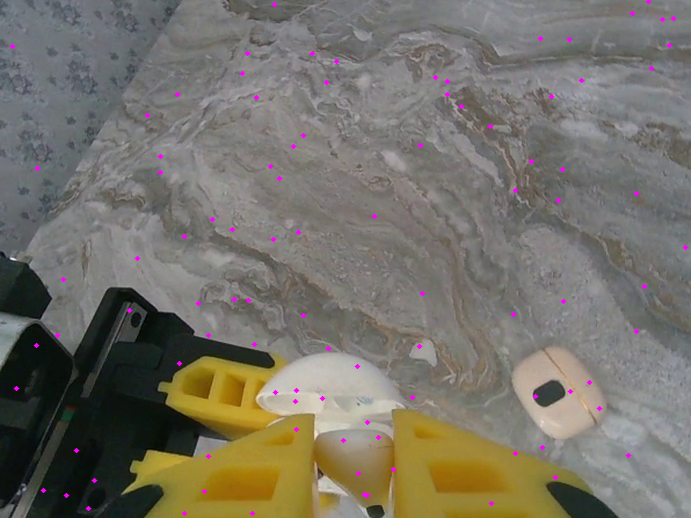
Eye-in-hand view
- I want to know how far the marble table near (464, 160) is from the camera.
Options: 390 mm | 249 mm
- 390 mm
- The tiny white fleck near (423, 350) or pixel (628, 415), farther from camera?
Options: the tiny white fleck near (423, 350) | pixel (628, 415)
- the tiny white fleck near (423, 350)
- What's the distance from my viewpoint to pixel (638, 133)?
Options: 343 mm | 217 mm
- 343 mm
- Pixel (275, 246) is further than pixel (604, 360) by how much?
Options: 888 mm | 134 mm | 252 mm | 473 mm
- 134 mm
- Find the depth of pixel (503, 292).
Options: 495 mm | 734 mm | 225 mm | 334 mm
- 334 mm
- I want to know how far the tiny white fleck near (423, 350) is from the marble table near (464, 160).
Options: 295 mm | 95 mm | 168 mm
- 168 mm
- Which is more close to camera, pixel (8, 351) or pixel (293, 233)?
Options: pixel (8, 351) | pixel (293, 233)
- pixel (8, 351)
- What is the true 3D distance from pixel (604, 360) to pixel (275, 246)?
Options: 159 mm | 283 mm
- 283 mm
